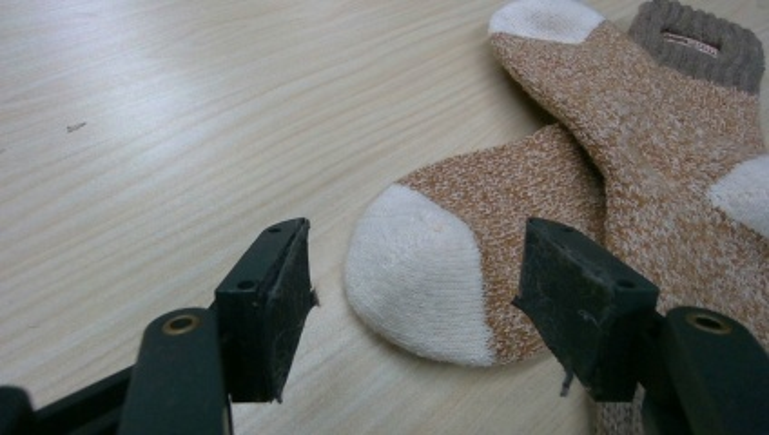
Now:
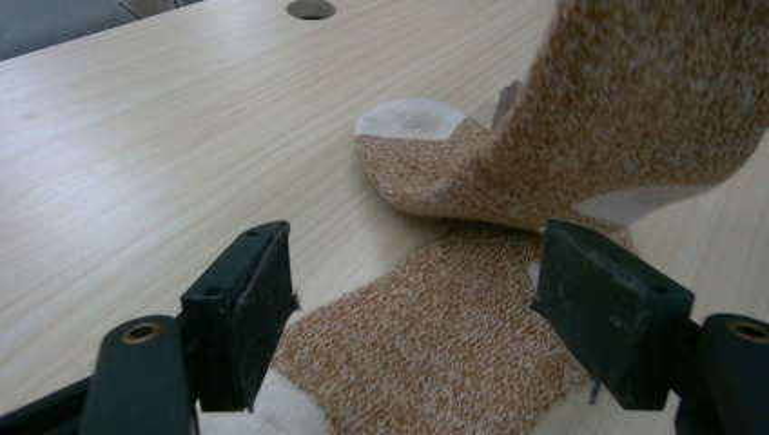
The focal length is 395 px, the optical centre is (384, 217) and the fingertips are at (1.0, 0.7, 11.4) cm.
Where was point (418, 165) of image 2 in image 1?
[561, 61]
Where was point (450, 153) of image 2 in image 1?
[592, 55]
